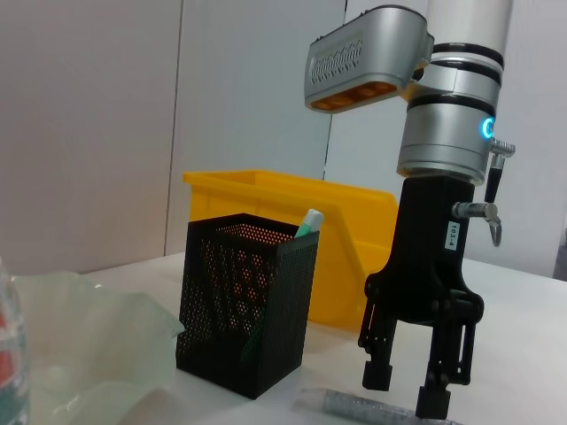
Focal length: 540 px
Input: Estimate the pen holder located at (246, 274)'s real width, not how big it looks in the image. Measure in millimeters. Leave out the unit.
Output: 95
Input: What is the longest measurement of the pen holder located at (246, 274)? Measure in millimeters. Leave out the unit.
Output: 135
